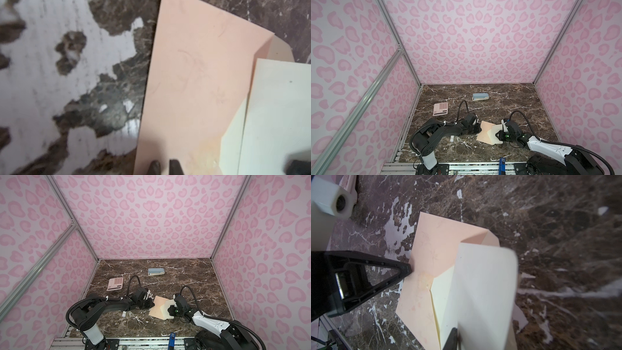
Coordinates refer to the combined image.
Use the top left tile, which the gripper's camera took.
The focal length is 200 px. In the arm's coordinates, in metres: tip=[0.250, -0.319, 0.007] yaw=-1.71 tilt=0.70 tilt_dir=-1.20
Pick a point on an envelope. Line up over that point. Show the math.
Envelope: at (193, 81)
Spot straight below the gripper: (155, 167)
Gap right in the picture ≈ 0.024 m
Gap up in the picture ≈ 0.037 m
Picture right, in the arm's axes = (cos(yaw), sin(yaw)) = (cos(-1.71), sin(-1.71)) = (-0.139, -0.990)
Picture up, in the arm's axes = (-sin(yaw), cos(yaw)) = (0.990, -0.139)
Move = gap right × picture right + gap up × picture up = 0.024 × (-0.139, -0.990) + 0.037 × (0.990, -0.139) = (0.033, -0.029) m
New position = tip + move = (0.250, -0.319) + (0.033, -0.029) = (0.283, -0.348) m
Distance to move = √(0.033² + (-0.029)²) = 0.044 m
Already lined up (within 0.02 m)? 0.044 ≥ 0.02, so no
